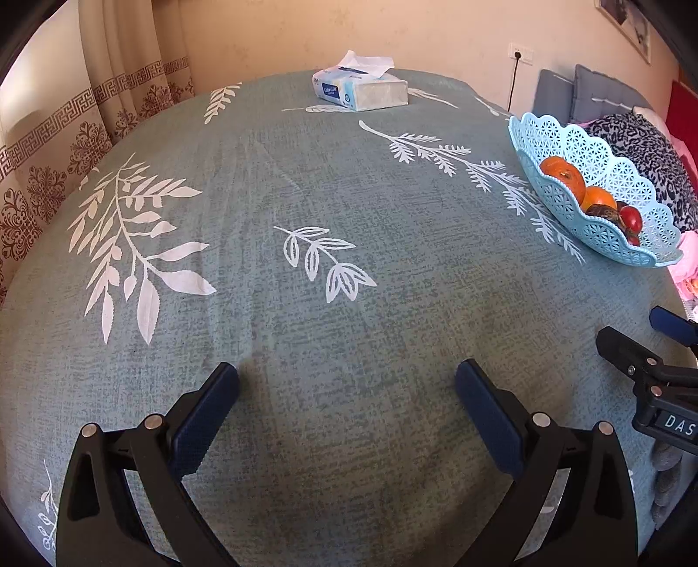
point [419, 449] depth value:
9 centimeters.
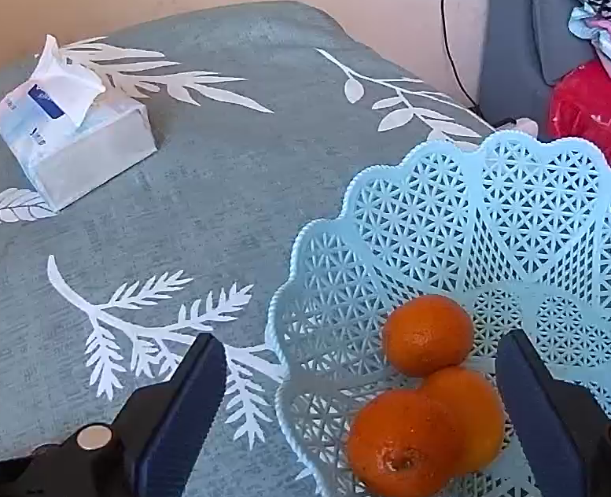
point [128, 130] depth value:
31 centimeters.
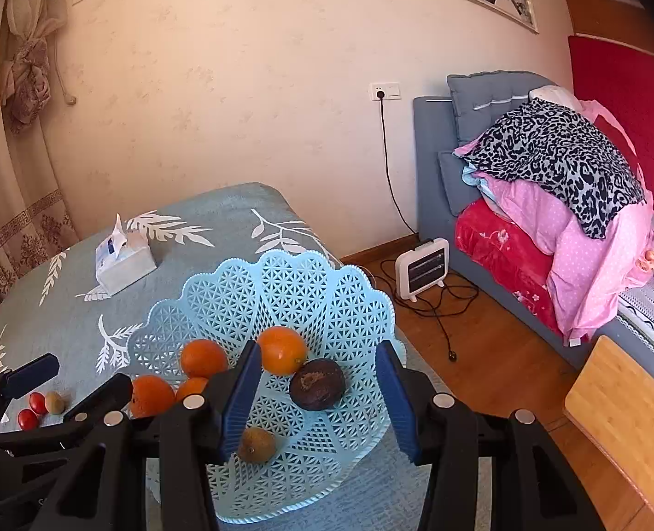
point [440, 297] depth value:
130 centimeters.
